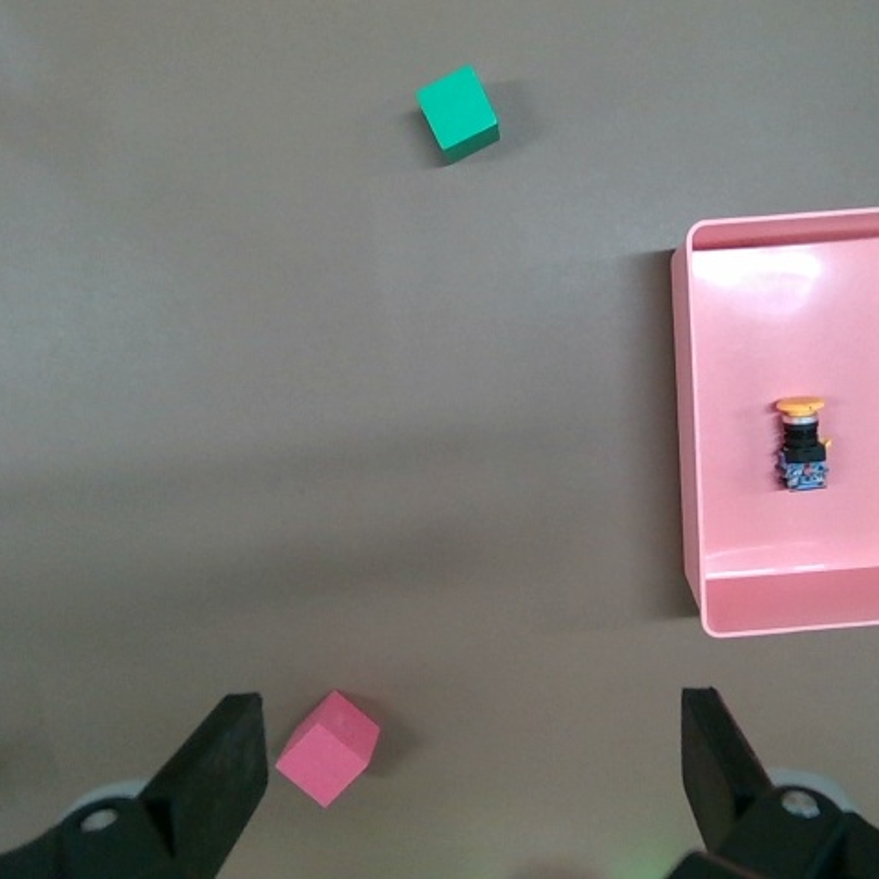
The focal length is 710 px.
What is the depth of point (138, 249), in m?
0.610
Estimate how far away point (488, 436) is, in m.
0.636
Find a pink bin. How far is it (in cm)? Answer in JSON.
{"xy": [876, 310], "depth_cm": 61.7}
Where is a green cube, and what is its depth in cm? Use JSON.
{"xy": [462, 118], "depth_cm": 54.3}
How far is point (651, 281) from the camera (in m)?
0.612
